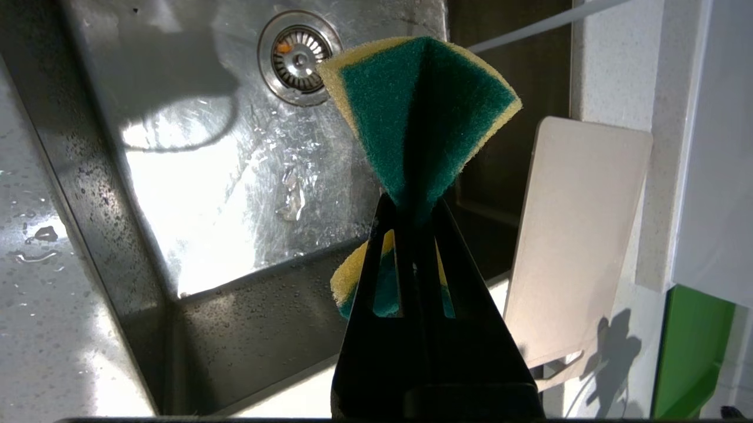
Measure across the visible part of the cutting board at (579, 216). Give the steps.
Actual span: about 36.6 cm
Edges: (549, 386), (596, 124)
Span in pixels = sqrt((596 - 549)^2 + (386 - 124)^2) = 266 px
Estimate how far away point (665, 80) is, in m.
0.503
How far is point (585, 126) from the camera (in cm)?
45.2
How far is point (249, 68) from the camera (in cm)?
46.4
